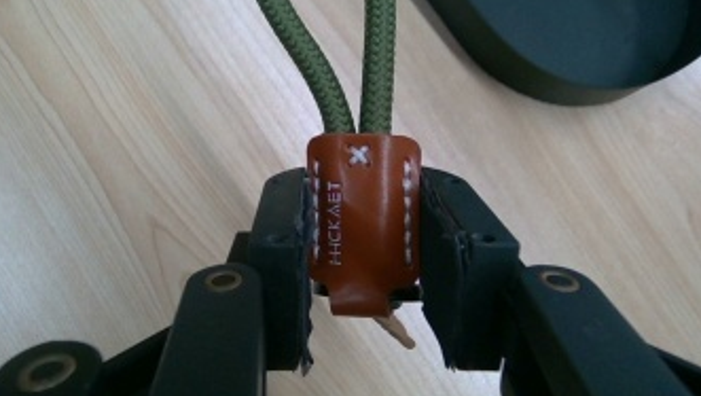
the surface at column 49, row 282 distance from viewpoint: 205 mm.
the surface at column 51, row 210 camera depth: 209 mm.
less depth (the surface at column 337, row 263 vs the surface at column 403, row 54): The surface at column 337, row 263.
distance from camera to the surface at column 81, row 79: 218 mm.
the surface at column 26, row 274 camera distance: 204 mm.
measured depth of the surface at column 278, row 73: 233 mm.
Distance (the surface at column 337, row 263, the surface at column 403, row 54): 176 mm.
